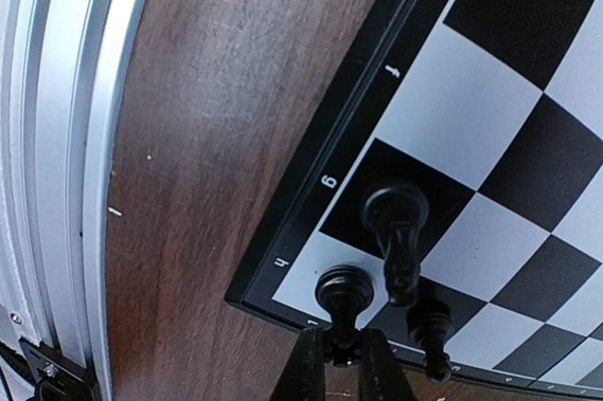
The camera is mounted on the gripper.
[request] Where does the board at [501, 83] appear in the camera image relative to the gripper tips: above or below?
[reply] Above.
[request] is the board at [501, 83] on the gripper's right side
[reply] Yes.
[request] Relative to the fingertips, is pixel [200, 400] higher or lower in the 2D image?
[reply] Lower.
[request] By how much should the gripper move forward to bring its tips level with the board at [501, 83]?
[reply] 0.7 inches.
